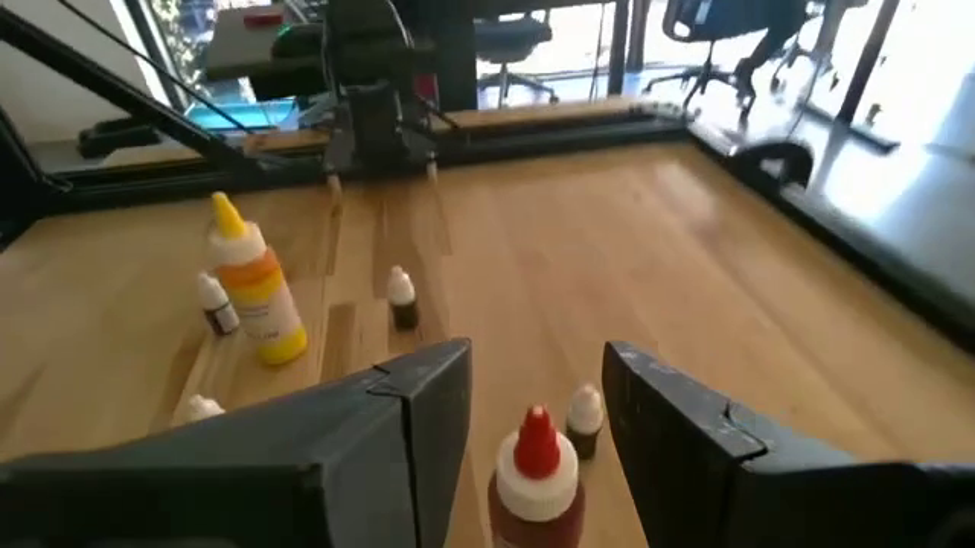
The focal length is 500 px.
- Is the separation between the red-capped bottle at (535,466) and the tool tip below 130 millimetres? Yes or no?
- yes
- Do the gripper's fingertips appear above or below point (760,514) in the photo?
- above
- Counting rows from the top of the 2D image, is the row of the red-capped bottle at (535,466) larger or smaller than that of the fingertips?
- larger
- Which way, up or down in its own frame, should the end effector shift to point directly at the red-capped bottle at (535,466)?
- down
